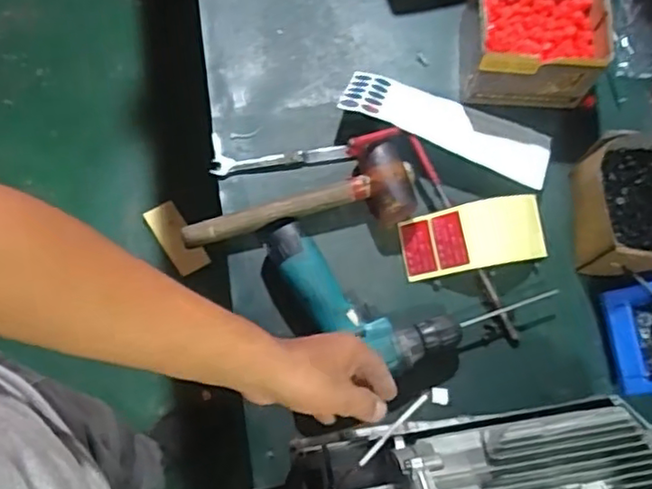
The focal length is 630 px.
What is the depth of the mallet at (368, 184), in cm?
75.3
